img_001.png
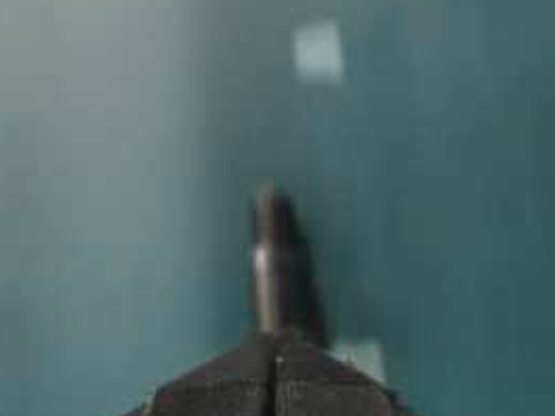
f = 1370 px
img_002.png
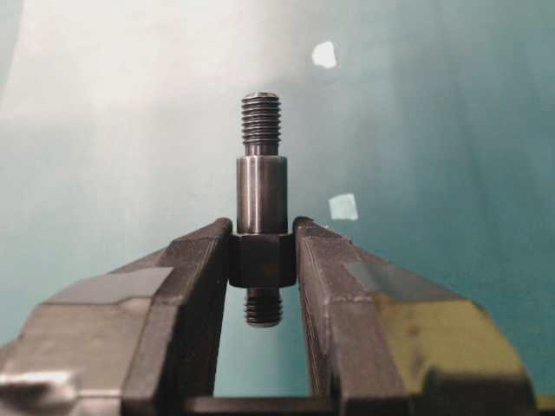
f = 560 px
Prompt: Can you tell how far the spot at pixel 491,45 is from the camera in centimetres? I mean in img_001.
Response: 33.2cm

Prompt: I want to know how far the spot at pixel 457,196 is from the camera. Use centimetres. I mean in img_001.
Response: 32.4cm

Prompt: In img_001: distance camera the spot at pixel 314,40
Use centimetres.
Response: 33.8cm

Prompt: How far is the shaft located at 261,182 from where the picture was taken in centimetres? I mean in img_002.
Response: 15.3cm

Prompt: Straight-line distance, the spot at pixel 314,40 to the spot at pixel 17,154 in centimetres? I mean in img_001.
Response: 7.9cm

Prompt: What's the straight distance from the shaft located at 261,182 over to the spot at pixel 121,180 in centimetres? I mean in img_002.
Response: 11.9cm

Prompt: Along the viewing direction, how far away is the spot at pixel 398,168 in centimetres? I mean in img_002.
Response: 22.5cm

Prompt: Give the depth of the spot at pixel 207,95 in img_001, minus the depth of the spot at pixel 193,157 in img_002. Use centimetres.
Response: 9.4cm

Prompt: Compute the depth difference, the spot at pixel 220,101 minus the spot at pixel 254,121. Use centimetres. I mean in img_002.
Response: 9.9cm

